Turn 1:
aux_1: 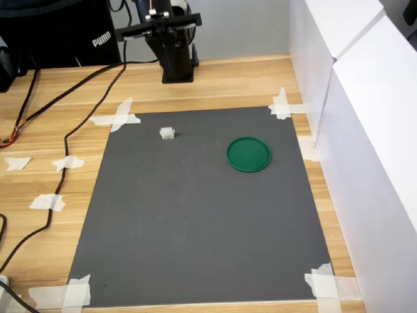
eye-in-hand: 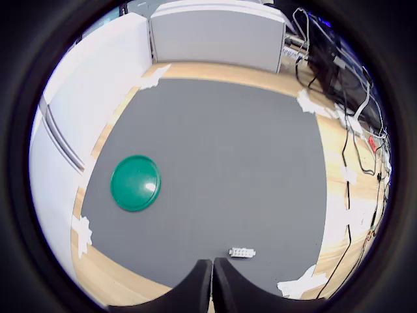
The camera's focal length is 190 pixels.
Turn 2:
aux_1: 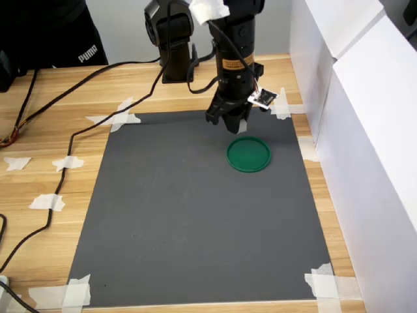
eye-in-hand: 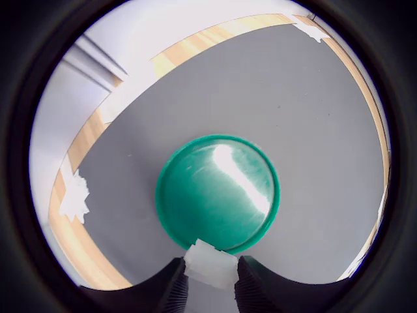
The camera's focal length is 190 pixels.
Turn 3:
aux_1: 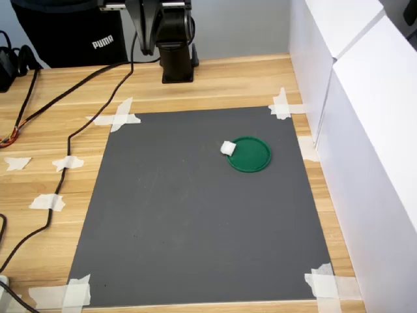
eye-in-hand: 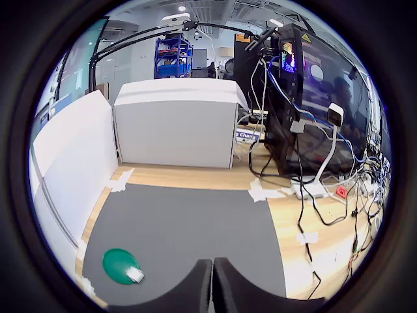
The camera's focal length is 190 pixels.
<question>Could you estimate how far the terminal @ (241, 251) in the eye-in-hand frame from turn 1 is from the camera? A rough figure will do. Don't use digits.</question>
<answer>Eighteen centimetres.</answer>
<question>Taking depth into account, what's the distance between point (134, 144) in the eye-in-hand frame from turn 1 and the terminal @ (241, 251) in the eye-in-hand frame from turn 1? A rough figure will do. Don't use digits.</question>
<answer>Twenty-three centimetres.</answer>
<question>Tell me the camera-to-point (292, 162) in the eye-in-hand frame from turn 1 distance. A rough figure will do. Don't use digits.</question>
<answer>Twenty-five centimetres.</answer>
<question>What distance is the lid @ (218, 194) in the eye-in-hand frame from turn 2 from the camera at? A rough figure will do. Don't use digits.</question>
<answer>Twelve centimetres.</answer>
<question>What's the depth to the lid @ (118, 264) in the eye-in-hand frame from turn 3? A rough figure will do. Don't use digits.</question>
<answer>Twenty-two centimetres.</answer>
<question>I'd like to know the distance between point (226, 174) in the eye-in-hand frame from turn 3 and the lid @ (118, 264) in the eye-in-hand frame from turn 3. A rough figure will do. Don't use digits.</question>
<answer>Thirty-seven centimetres.</answer>
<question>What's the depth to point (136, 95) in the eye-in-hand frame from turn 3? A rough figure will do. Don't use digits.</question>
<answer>Forty-two centimetres.</answer>
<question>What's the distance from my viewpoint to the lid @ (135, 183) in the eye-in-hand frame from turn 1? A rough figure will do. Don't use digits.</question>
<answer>Twenty-four centimetres.</answer>
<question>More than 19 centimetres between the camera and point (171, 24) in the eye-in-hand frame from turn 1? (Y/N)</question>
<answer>Y.</answer>
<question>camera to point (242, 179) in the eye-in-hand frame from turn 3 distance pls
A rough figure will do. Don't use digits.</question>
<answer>Forty-seven centimetres.</answer>
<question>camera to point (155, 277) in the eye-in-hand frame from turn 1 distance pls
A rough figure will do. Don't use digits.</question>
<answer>Eighteen centimetres.</answer>
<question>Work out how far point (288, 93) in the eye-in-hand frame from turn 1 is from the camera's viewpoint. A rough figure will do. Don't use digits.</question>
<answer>Thirty-four centimetres.</answer>
